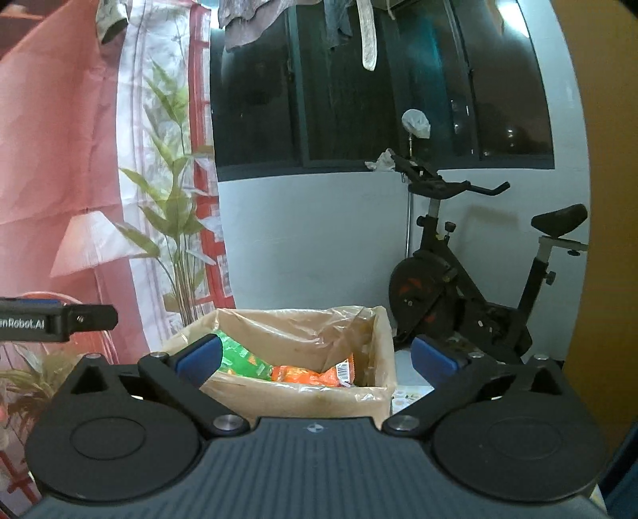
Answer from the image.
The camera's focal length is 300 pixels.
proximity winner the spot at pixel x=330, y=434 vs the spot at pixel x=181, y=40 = spot at pixel x=330, y=434
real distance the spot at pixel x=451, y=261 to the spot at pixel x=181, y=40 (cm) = 140
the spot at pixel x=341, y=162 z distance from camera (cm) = 159
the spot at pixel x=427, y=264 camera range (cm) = 136
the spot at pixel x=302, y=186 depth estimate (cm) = 141
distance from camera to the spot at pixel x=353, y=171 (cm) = 161
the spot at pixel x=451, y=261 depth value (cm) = 127
